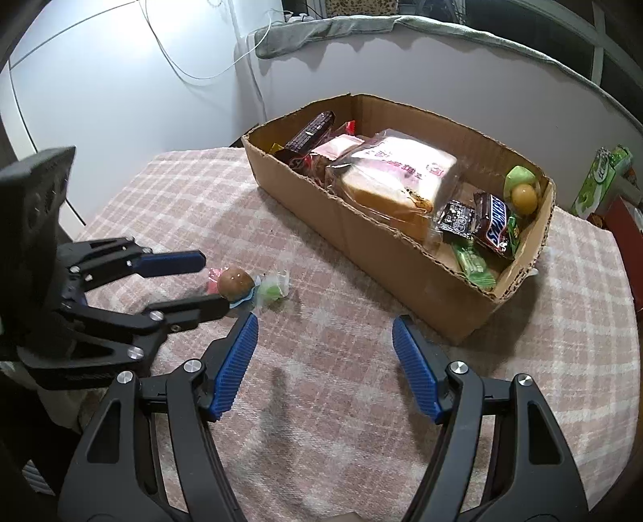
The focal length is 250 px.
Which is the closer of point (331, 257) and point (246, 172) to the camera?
point (331, 257)

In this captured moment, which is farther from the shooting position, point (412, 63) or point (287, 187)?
point (412, 63)

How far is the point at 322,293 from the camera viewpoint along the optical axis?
176mm

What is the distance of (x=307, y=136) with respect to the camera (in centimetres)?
19.7

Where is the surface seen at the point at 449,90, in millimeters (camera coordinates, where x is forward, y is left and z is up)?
(461, -318, 411)

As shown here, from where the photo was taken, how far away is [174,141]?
1.544ft

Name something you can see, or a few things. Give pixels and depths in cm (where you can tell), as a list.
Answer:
- egg snack (235, 282): 17.3 cm
- box (402, 257): 12.3 cm
- green carton (599, 181)

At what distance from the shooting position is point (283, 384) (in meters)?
0.136

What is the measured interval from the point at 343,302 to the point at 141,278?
7.97 inches

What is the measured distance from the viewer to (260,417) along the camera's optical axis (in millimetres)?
123

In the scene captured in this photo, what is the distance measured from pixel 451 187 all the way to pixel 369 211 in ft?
0.289

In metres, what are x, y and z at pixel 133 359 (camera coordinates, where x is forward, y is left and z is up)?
(0.079, 0.085, -0.047)

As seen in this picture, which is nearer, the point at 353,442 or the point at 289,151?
the point at 353,442

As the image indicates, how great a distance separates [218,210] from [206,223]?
0.020 metres

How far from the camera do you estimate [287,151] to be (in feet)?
0.616

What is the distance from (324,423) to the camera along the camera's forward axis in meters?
0.119

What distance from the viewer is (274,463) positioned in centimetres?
10.3

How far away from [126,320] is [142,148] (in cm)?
48.7
